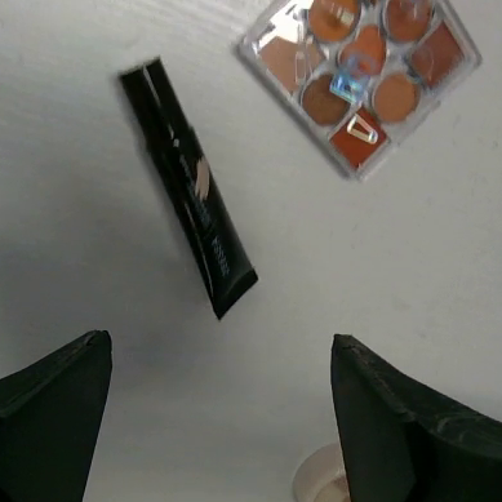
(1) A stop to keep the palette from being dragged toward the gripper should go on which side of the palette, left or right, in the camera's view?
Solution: left
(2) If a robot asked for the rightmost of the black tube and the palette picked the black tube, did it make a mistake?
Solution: yes
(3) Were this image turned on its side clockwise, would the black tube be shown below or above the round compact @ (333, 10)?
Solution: above
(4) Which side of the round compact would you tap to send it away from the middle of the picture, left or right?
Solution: left
